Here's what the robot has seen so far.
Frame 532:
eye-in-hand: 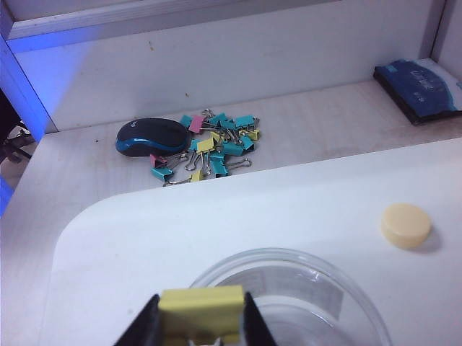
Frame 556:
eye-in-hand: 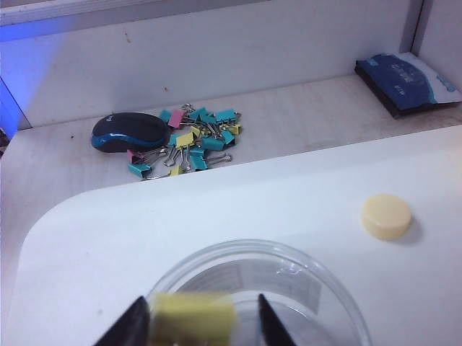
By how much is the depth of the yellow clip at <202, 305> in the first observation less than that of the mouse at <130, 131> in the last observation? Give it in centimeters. 31.5
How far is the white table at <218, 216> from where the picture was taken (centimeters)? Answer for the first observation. 28.0
